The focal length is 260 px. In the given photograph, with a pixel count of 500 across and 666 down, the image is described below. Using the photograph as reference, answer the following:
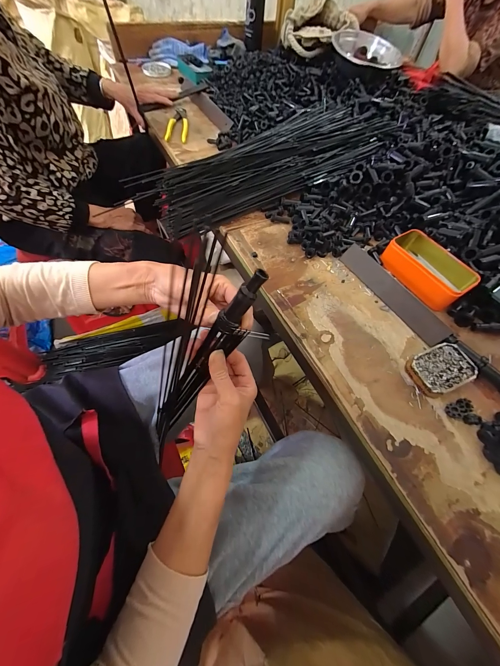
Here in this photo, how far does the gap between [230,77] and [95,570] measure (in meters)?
1.144

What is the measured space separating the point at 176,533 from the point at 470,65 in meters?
1.593

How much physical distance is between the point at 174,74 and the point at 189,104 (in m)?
0.196

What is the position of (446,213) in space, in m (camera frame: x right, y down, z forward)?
(0.369, -0.224, 0.480)

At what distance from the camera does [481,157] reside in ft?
1.763

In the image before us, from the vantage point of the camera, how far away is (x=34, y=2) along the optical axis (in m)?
1.250

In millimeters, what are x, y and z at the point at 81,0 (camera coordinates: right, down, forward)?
(-850, -1683, 1291)

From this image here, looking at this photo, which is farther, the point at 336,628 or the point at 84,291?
the point at 336,628

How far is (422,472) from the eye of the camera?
311 mm

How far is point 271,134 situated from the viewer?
0.609m

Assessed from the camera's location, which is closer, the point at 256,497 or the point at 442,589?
the point at 256,497

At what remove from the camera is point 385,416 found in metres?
0.344

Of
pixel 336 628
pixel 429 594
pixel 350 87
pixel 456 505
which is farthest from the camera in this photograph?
pixel 350 87

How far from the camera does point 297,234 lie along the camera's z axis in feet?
1.589

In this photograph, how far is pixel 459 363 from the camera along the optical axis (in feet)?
1.217

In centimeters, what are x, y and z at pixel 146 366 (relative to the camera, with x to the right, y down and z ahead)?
(-18.3, 6.0, 45.4)

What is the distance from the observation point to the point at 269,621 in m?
0.448

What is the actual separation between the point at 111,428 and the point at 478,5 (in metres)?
1.825

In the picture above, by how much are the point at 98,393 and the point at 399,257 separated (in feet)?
1.905

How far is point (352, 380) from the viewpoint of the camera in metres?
0.368

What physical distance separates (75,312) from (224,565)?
381 millimetres

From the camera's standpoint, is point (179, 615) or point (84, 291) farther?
point (84, 291)

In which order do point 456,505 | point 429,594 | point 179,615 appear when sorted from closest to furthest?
point 179,615
point 456,505
point 429,594
